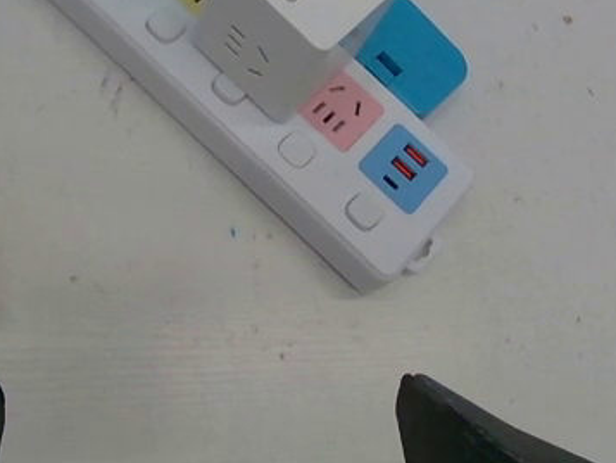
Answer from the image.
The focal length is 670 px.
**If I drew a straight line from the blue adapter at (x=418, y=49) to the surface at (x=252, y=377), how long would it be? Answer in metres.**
I get 0.189 m.

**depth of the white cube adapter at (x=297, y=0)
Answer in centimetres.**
Estimated at 26.3 cm.

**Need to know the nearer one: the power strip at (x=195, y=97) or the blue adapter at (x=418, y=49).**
The power strip, by the look of it.

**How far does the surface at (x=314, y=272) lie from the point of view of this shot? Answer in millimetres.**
It's about 328 mm away.

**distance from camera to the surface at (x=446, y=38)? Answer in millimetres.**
Estimated at 371 mm.

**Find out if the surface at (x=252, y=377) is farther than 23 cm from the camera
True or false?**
True.

